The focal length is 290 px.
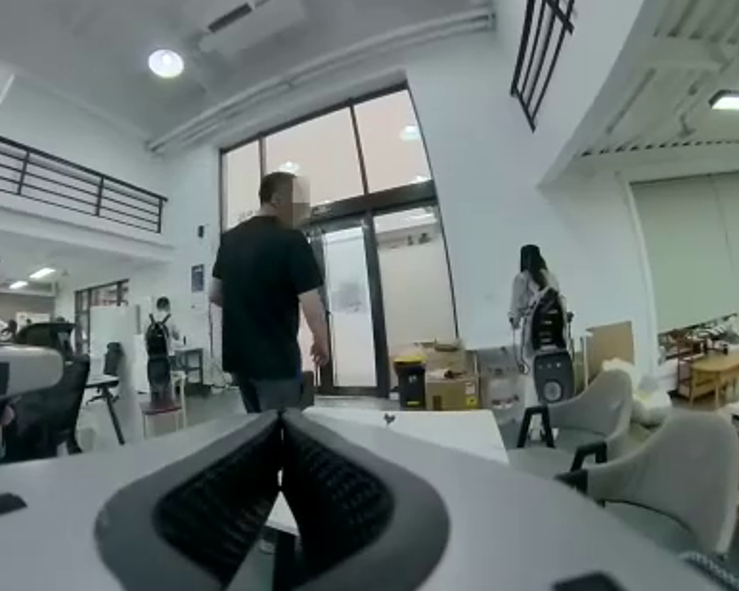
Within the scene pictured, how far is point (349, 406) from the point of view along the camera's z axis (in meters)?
3.456

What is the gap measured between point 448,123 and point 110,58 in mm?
5207

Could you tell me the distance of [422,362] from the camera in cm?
331.4

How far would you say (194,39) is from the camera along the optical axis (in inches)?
110.44

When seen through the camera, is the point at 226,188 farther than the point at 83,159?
Yes

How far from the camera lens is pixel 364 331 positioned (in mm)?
3777

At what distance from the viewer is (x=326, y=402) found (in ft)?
11.933

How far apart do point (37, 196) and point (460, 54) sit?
6151 millimetres

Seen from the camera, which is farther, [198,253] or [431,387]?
[198,253]

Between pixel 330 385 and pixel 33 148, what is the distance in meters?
5.195

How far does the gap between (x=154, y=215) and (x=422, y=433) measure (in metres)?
5.189

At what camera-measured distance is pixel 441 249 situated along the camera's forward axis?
3653 mm

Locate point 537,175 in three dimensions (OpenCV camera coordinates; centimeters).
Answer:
(197.4, -130.6, 311.0)

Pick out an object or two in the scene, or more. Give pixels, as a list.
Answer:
- table (414, 433)

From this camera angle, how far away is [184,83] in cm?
350.9

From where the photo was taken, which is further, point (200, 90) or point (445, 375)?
point (200, 90)

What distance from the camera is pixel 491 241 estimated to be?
10.888ft

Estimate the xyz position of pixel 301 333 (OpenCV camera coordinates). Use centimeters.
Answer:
(-91.4, 53.9, 390.0)
